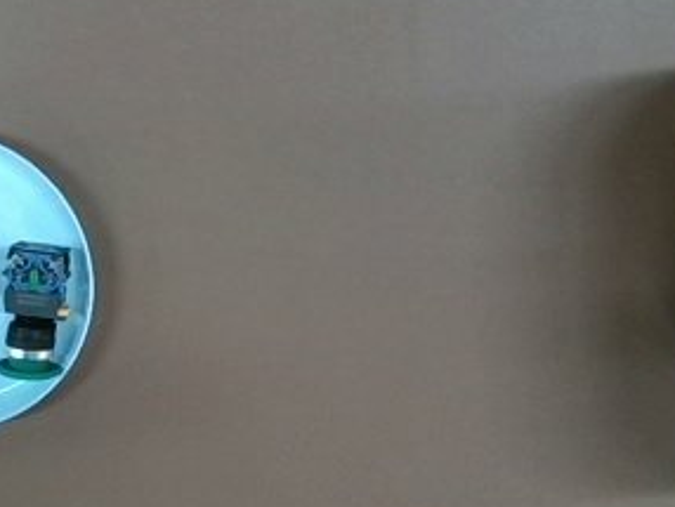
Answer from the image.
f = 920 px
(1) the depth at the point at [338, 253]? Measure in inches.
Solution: 21.9 inches
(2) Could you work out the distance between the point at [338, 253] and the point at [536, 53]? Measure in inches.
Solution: 6.4 inches
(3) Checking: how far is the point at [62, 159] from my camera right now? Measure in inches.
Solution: 20.9 inches
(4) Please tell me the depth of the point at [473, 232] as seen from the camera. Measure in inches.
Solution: 22.1 inches
